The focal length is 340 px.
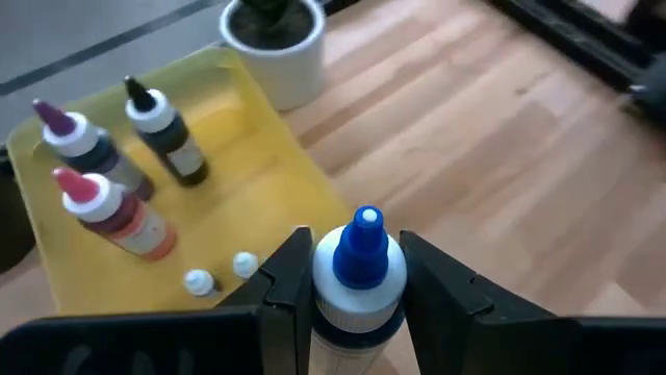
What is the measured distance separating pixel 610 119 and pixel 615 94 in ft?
0.139

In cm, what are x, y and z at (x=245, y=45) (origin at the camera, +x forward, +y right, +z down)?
(29.9, -8.1, -12.9)

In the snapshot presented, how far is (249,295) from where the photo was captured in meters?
0.064

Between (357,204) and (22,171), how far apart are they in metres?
0.263

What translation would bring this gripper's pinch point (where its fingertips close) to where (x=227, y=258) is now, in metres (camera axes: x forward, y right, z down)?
(0.175, -0.102, 0.039)

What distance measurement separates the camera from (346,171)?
12.91 inches

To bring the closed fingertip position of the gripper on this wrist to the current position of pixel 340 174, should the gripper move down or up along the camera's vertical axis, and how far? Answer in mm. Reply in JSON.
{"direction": "up", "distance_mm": 35}

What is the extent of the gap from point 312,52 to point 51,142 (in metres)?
0.210

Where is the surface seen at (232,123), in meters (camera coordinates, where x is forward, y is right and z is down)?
(0.346, -0.106, -0.069)

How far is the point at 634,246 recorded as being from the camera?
12.18 inches

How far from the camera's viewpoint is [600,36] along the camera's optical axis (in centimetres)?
41.5

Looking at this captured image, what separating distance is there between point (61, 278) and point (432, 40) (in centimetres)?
44.7

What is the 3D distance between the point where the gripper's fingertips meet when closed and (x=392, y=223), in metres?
0.202

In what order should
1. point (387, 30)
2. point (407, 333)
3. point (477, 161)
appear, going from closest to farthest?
point (407, 333), point (477, 161), point (387, 30)

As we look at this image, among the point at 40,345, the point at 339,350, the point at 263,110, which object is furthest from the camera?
the point at 263,110

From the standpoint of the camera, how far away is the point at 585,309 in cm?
28.1

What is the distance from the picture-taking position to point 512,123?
366 mm

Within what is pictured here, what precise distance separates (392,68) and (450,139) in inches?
4.38

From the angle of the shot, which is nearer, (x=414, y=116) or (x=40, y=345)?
(x=40, y=345)

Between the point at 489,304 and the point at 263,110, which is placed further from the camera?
the point at 263,110

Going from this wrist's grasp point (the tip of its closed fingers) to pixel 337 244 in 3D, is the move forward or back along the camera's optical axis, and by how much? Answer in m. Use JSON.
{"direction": "back", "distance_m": 0.017}

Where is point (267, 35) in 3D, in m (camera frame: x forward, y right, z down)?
(0.301, -0.061, -0.139)

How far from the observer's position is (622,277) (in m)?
0.296

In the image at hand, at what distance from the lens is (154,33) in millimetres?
1424

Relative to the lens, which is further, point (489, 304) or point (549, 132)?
point (549, 132)

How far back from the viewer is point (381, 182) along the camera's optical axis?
0.325 metres

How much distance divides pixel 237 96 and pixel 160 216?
145mm
